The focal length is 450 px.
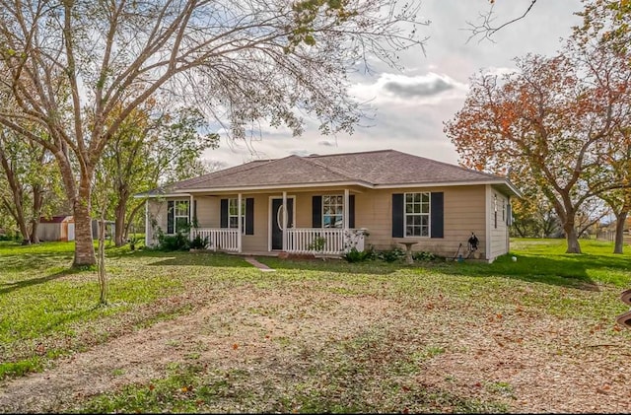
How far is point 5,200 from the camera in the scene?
2634cm

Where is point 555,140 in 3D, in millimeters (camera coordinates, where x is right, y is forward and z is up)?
(10109, 19000, 2823)

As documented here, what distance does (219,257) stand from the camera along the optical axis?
14.4m

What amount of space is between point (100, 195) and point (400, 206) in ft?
30.0

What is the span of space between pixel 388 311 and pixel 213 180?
468 inches

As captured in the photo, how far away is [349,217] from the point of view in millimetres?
14789

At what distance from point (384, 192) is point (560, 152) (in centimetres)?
952

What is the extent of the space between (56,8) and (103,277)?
4131mm

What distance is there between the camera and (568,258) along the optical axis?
15898 mm

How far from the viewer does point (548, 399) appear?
132 inches

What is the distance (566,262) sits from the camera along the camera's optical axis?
13961 mm

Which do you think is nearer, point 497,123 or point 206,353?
point 206,353

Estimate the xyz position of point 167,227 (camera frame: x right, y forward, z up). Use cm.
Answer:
(-628, 1911, -84)

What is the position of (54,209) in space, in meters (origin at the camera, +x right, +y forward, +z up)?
(-20.63, 35.69, -0.16)

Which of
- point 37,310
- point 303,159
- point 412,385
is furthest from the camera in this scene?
point 303,159

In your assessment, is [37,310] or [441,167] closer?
[37,310]

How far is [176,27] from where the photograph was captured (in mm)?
9336

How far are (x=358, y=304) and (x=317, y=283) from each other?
81.1 inches

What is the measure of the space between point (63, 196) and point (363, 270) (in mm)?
19955

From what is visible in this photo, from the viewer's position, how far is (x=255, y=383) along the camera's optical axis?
368 centimetres

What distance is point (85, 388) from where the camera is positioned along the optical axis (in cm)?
363

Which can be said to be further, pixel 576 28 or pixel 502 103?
pixel 502 103

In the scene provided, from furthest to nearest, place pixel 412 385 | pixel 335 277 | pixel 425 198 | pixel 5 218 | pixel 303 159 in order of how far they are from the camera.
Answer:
1. pixel 5 218
2. pixel 303 159
3. pixel 425 198
4. pixel 335 277
5. pixel 412 385
